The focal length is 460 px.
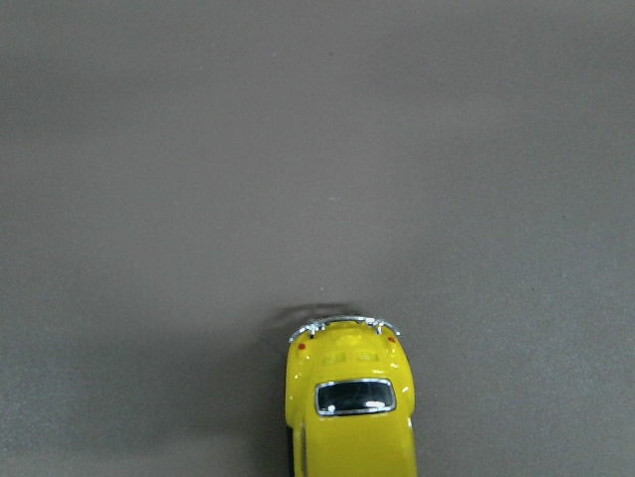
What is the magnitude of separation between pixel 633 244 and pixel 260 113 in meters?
0.179

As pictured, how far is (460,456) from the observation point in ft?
0.646

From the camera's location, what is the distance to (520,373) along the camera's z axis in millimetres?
201

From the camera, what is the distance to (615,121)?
0.694 ft

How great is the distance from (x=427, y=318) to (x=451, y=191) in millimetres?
57

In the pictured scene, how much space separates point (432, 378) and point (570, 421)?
65 mm

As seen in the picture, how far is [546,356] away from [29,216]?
234mm

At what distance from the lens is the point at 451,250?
0.668 ft

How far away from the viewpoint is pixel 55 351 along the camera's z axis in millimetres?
193

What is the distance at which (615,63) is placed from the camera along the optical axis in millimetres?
212

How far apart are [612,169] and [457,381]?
12.1cm

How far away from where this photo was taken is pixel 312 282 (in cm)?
20.0

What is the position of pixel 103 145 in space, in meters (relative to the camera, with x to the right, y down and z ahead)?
(-0.093, -0.040, 0.199)

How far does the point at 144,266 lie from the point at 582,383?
0.199 meters

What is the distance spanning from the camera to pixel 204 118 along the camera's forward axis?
0.651 ft

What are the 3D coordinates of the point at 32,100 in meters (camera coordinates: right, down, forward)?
(-0.124, -0.059, 0.198)

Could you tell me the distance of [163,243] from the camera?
0.197 meters

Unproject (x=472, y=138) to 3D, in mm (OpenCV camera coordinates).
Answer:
(69, -44, 204)
